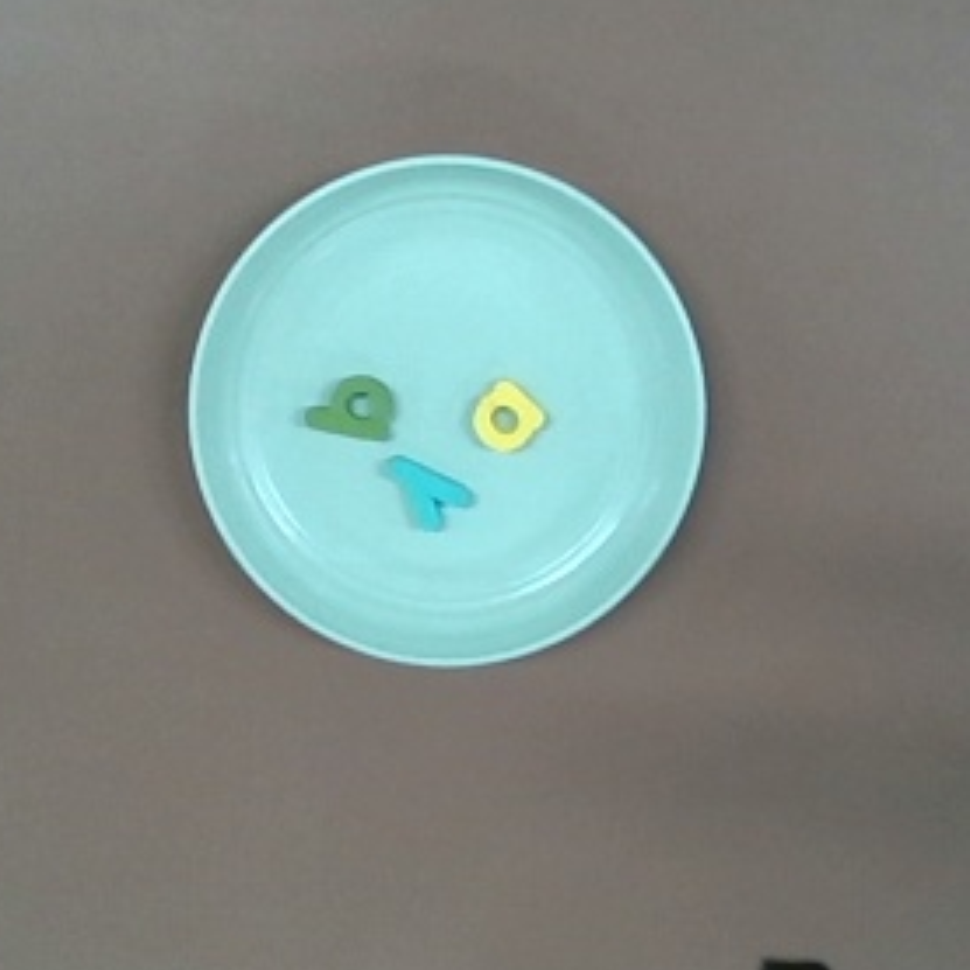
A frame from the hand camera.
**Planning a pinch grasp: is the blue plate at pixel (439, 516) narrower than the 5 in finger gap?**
No

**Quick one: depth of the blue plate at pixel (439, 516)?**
54.9 cm from the camera.

